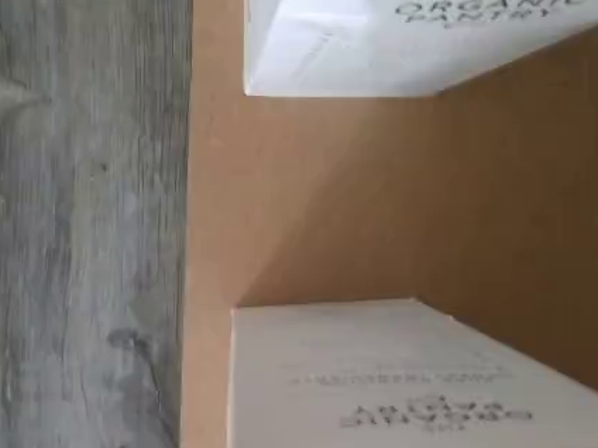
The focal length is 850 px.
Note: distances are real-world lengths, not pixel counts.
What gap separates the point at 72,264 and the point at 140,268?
2.9cm

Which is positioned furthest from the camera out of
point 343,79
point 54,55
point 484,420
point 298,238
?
point 54,55

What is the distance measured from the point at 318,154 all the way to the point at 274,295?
0.05 meters

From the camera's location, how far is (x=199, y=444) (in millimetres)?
298

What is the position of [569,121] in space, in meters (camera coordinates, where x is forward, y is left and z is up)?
(0.304, -0.094, 0.036)

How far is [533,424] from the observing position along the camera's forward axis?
13.0 cm

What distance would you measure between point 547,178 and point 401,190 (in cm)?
5.1

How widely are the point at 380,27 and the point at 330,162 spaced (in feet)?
0.48

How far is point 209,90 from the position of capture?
0.29 metres

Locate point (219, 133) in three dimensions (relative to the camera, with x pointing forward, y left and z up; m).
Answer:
(0.296, 0.028, 0.032)

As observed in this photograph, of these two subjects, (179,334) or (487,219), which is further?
(179,334)

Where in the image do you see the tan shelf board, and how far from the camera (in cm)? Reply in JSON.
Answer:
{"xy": [354, 204], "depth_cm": 30.0}

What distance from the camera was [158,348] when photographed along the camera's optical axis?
365 mm

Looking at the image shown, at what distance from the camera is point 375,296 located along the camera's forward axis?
302mm

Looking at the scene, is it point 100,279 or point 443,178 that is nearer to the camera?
point 443,178

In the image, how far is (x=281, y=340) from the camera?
22.1 centimetres

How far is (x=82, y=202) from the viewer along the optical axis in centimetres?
35.9

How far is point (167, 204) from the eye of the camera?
0.36m
